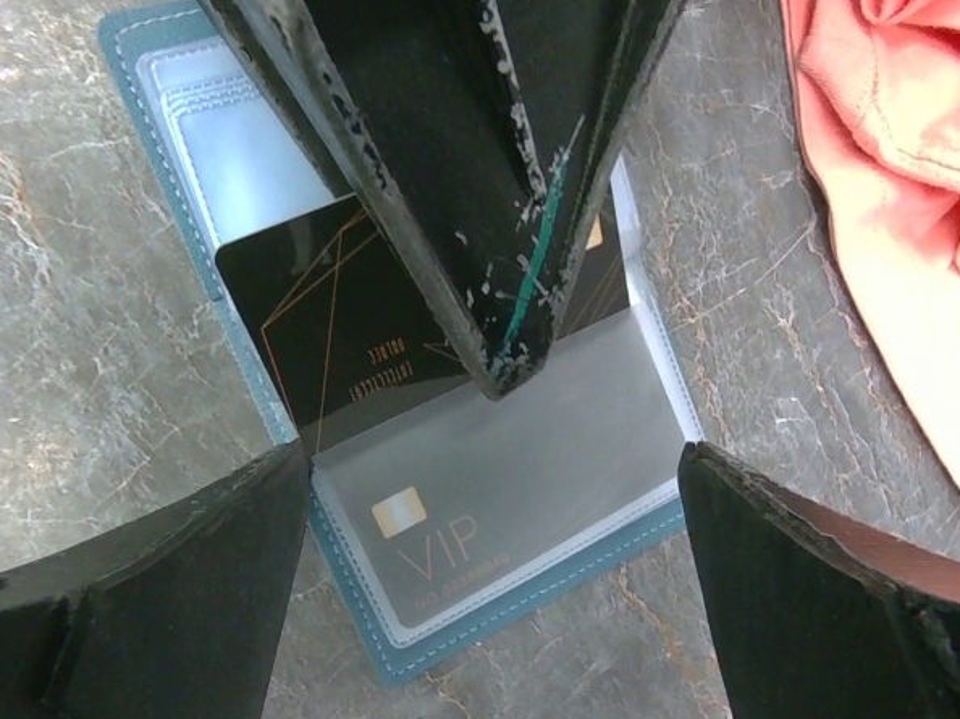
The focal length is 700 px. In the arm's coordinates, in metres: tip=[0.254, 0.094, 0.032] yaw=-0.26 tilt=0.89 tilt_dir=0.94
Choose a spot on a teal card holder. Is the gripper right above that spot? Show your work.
Teal card holder: at (183, 118)
Going straight down, the gripper lands at: (452, 437)
Error right in the image ~ -0.059 m
Error up in the image ~ 0.069 m
Image right, in the arm's axes = (cos(yaw), sin(yaw)) = (cos(-0.26), sin(-0.26)) = (0.966, -0.257)
Image up, in the arm's axes = (-sin(yaw), cos(yaw)) = (0.257, 0.966)
Move = error right * image right + error up * image up = -0.059 * (0.966, -0.257) + 0.069 * (0.257, 0.966) = (-0.039, 0.082) m
New position = tip + move = (0.254, 0.094) + (-0.039, 0.082) = (0.215, 0.176) m
Distance to move = sqrt((-0.039)**2 + 0.082**2) = 0.091 m
Lined up (within 0.02 m)? 0.091 >= 0.02, so no
